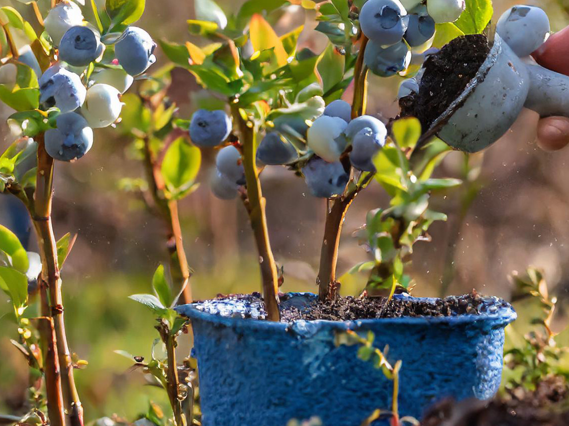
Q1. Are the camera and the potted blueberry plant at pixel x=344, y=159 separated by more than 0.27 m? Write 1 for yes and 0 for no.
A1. 1

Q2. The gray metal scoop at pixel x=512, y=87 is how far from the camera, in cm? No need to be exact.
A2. Around 50 cm.

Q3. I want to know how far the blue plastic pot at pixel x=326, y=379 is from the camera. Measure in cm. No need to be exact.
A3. I'd estimate 45 cm.

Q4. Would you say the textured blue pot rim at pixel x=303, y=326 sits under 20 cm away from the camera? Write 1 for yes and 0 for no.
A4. 0

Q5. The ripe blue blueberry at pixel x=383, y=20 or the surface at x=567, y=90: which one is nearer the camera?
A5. The ripe blue blueberry at pixel x=383, y=20, by the look of it.

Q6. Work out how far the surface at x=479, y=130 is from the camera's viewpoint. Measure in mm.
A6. It's about 495 mm away.

